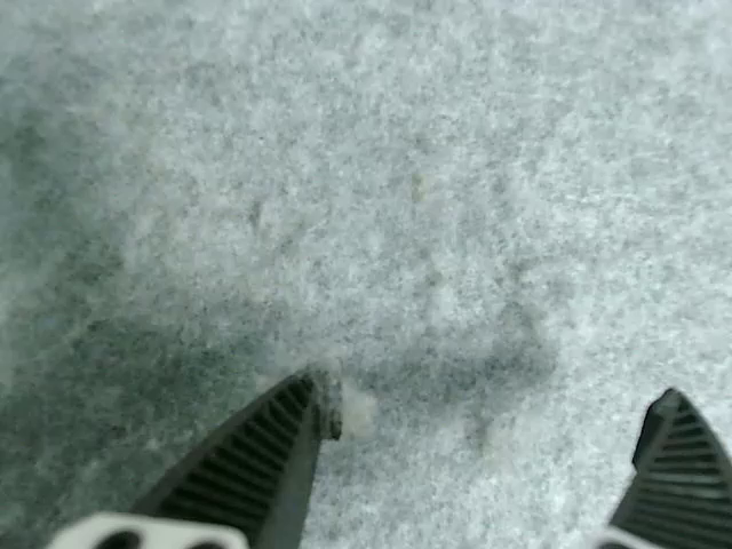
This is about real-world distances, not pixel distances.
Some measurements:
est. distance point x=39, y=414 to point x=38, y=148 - 7.1 centimeters
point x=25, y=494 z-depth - 12.7 centimeters
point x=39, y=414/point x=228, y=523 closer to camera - point x=228, y=523
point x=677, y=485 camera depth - 8.6 centimeters
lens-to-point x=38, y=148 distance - 14.0 centimeters
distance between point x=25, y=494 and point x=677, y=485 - 14.5 centimeters
